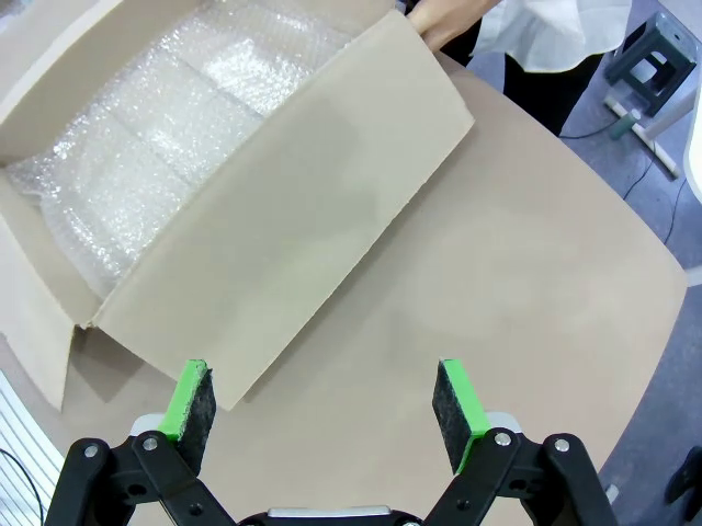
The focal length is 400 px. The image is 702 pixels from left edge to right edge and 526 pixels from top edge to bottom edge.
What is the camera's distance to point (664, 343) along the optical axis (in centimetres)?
34.3

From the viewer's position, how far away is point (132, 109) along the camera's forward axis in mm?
361

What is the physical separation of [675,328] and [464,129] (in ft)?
4.977

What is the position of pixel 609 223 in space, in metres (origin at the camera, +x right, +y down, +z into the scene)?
(0.281, -0.051, 0.366)

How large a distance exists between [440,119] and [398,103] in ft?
0.155

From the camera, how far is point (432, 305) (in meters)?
0.340

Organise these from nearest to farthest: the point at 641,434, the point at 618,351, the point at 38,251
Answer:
1. the point at 38,251
2. the point at 618,351
3. the point at 641,434

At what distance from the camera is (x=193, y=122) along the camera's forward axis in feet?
1.177

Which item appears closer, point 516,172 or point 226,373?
point 226,373

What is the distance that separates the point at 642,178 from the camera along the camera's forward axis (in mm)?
1372

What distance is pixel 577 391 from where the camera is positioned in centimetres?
32.9

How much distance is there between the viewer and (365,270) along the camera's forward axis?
0.343 meters

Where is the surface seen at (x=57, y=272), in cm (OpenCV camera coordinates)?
(-25.0, 0.2, 27.1)

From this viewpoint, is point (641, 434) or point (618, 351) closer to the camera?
point (618, 351)

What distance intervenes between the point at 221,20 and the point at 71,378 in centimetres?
42.4

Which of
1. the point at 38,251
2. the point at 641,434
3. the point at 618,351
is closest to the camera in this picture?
the point at 38,251

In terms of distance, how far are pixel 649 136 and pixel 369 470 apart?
1.878m

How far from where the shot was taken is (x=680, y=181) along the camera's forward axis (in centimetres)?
138.6

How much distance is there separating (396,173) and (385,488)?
10.60 inches

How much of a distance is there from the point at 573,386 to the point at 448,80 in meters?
0.313

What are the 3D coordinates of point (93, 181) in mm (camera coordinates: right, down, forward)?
(-268, -92, 343)

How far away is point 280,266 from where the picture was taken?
0.285m

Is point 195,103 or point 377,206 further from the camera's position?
point 195,103
